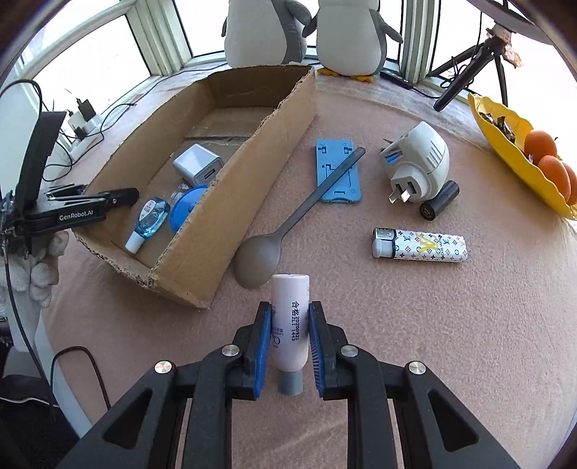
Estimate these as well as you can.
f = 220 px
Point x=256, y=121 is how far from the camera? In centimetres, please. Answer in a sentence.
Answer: From the lens, point x=256, y=121 is about 23.5cm away.
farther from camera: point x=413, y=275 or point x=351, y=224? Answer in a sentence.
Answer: Comparing how far point x=413, y=275 and point x=351, y=224 are from the camera, the farther is point x=351, y=224.
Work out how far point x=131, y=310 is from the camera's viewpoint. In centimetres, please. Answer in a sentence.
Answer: From the viewpoint of this photo, point x=131, y=310 is 15.5cm away.
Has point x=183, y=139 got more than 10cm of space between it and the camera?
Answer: Yes
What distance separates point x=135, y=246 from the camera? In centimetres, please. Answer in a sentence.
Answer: Judging by eye, point x=135, y=246 is 16.4cm from the camera.
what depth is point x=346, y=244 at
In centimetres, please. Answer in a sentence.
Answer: The image puts point x=346, y=244 at a depth of 16.1cm.
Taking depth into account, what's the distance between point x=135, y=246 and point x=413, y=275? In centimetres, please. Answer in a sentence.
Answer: A string stretched from point x=135, y=246 to point x=413, y=275 would measure 22.9cm.
